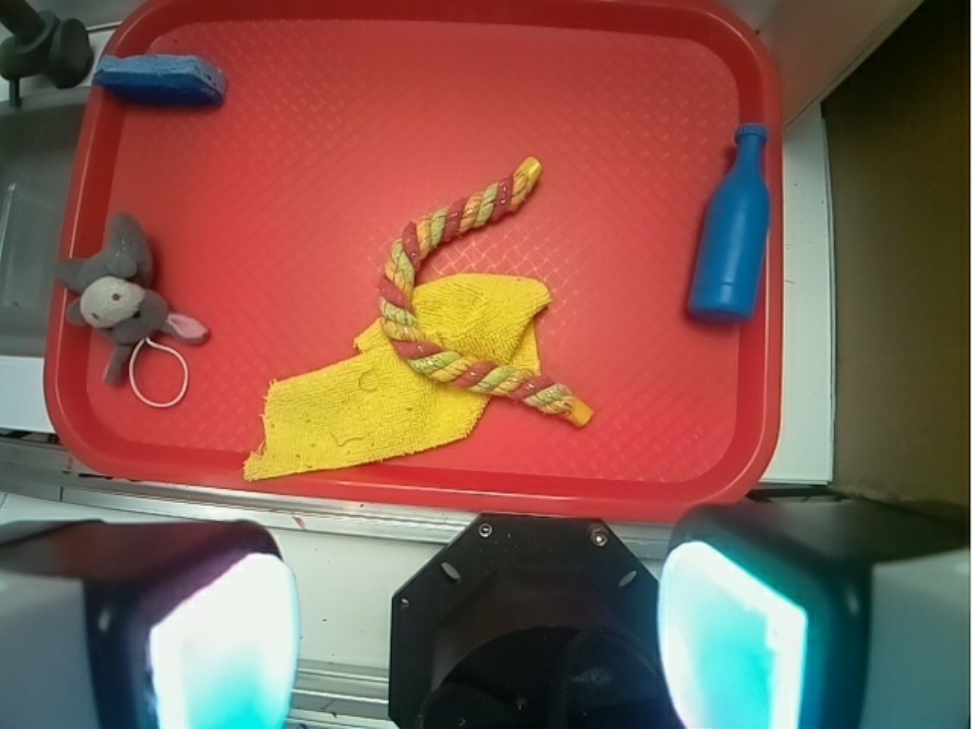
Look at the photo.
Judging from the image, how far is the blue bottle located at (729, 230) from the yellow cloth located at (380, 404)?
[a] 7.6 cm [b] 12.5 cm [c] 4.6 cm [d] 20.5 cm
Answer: d
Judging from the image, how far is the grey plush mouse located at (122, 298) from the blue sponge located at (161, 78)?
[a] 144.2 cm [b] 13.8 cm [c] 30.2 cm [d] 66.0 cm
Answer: b
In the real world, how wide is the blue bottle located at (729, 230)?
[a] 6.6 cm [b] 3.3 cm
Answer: b
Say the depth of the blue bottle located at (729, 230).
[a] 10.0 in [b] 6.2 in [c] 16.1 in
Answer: a
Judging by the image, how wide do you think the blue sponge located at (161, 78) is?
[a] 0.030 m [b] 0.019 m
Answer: a
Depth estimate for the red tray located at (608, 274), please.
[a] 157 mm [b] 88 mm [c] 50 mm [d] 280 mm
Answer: d
